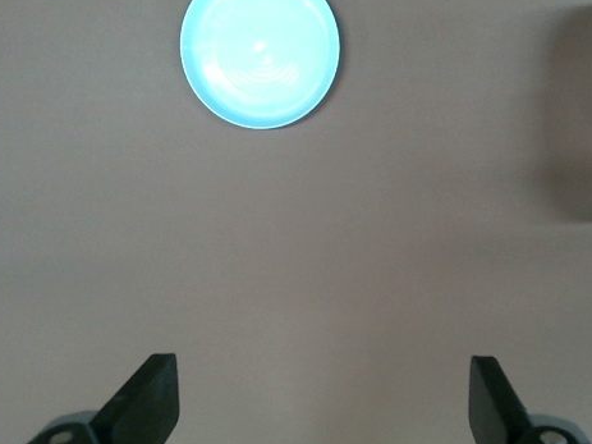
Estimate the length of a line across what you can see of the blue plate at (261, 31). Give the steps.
Physical size ≈ 18.3 cm
Opposite edges: (189, 81), (330, 11)
Size in the image = sqrt((330 - 189)^2 + (81 - 11)^2) = 157 px
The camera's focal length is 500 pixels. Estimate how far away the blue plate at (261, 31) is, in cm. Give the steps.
Distance = focal length * physical size / size in the image = 500 * 18.3 / 157 = 58.3 cm
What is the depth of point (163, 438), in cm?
13.9
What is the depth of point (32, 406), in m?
0.67
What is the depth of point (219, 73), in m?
0.59
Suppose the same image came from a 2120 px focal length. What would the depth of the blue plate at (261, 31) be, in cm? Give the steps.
Distance = focal length * physical size / size in the image = 2120 * 18.3 / 157 = 247.1 cm
